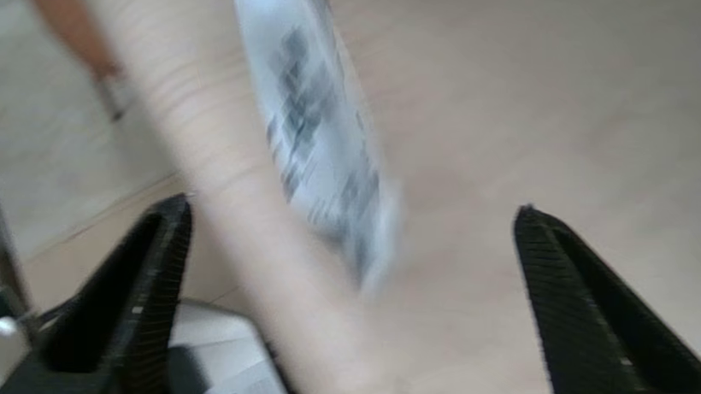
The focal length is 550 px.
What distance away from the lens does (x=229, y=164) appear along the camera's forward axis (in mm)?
318

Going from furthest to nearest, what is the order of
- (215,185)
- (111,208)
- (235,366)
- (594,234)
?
(111,208) → (235,366) → (215,185) → (594,234)

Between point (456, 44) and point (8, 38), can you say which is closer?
point (456, 44)

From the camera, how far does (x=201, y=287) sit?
3.713 ft

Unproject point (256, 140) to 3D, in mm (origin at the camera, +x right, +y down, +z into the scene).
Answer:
(-56, -33, 323)

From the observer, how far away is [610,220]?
0.283 metres

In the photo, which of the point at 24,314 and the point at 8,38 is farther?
the point at 8,38

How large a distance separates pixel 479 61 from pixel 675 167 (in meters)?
0.121

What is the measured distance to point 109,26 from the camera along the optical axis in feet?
1.294

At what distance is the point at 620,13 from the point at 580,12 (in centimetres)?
2.3

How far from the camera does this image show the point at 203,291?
1126 millimetres

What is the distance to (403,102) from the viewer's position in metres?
0.329

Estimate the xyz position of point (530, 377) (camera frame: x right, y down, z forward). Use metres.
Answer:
(0.080, 0.080, 0.245)

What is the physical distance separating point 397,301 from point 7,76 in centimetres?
157.3

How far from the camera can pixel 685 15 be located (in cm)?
34.6

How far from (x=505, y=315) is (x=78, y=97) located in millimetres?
1406

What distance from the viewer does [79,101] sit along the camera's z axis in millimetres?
1383

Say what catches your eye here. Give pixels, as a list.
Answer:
- bag (315, 112)
